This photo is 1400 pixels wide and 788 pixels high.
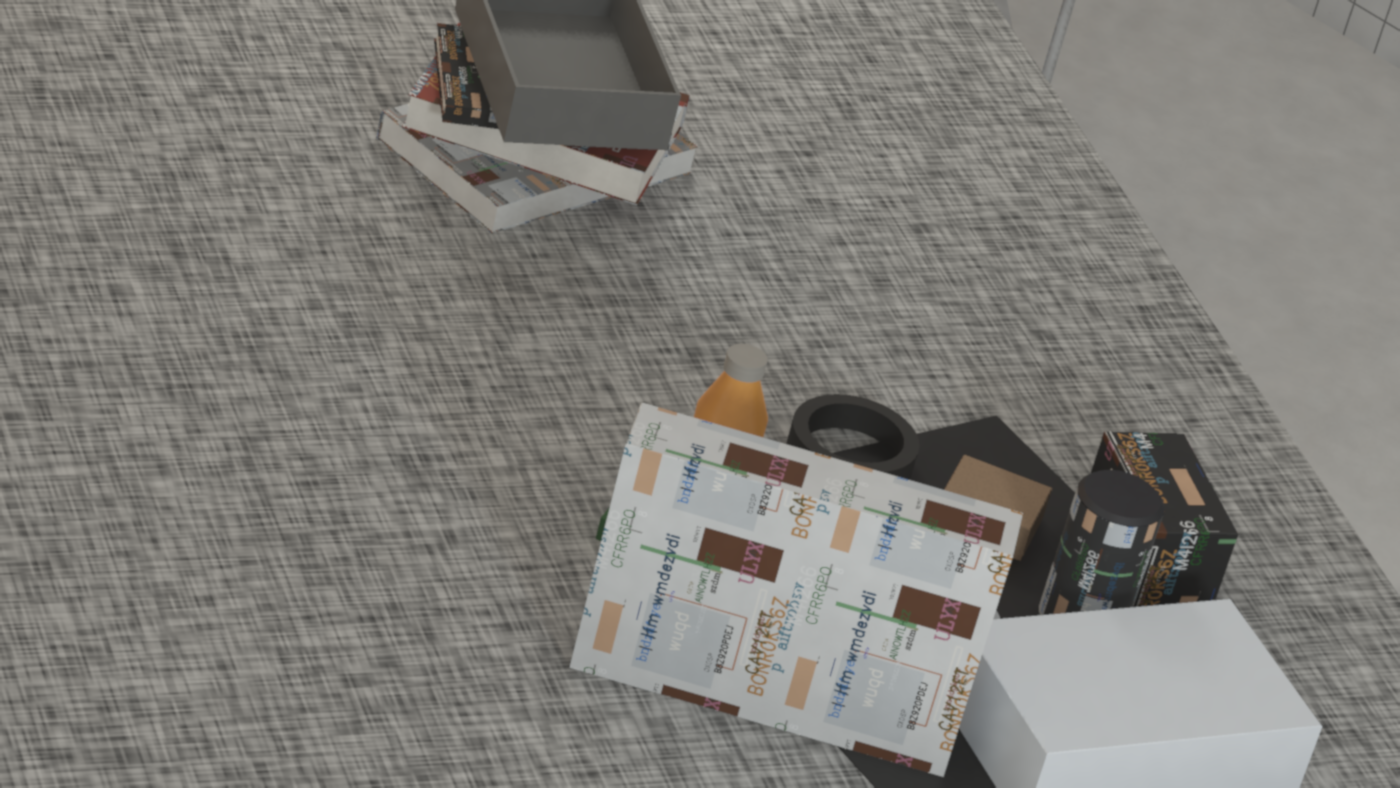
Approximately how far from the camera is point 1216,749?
3225 millimetres

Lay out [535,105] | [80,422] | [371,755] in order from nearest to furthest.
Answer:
[371,755]
[80,422]
[535,105]

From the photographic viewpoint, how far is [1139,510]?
333.2 cm

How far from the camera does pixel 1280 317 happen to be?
5.30 metres

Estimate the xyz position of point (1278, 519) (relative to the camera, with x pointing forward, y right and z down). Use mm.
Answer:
(3584, 454, 99)

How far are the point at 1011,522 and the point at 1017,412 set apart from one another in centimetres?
48.8

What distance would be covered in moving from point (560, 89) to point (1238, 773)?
80.9 cm

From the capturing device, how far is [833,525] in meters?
3.13

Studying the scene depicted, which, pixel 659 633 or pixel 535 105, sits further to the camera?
pixel 535 105

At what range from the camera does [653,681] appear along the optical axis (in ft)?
10.60

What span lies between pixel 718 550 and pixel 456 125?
2.229ft

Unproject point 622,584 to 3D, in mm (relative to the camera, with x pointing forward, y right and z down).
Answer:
(3190, -54, 133)

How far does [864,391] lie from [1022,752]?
1.624 ft

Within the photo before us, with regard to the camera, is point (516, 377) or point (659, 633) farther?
point (516, 377)

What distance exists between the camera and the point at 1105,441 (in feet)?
11.44

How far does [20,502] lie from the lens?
3261 mm

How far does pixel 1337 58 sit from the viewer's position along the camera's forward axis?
5.84 meters

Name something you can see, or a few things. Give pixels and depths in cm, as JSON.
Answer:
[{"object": "can", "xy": [1103, 544], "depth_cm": 333.2}]
